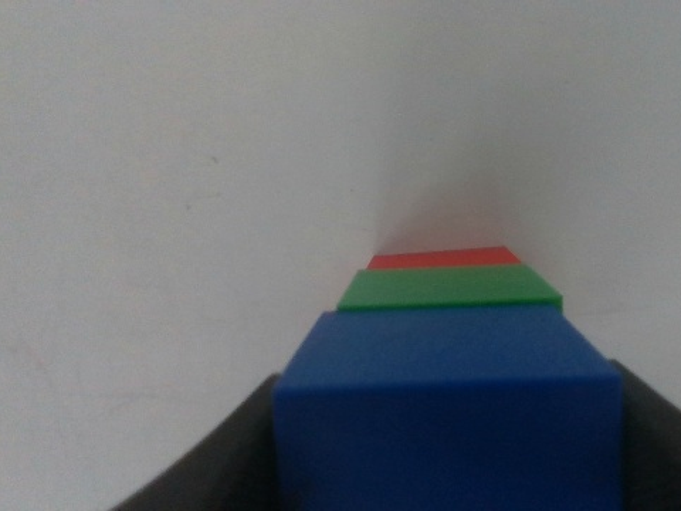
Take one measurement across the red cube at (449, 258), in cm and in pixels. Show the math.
Physical span ~ 5.0 cm
Opposite edges: (370, 262), (513, 255)
Span in the image = sqrt((513 - 370)**2 + (262 - 255)**2) = 143 px
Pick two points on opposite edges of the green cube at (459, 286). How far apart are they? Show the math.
Physical span ~ 5.6 cm
Opposite edges: (348, 288), (549, 286)
Span in the image = sqrt((549 - 348)**2 + (288 - 286)**2) = 201 px
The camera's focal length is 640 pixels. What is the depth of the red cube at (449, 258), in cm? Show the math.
Distance from the camera = focal length * physical span / span in the image = 640 * 5.0 / 143 = 22.4 cm
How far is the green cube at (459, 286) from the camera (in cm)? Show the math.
Distance from the camera = focal length * physical span / span in the image = 640 * 5.6 / 201 = 17.8 cm
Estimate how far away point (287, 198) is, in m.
0.234
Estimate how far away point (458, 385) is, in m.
0.100
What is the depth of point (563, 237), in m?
0.241
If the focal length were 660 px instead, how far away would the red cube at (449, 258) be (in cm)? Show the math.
Distance from the camera = focal length * physical span / span in the image = 660 * 5.0 / 143 = 23.1 cm
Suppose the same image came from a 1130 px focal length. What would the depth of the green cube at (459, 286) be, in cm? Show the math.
Distance from the camera = focal length * physical span / span in the image = 1130 * 5.6 / 201 = 31.5 cm
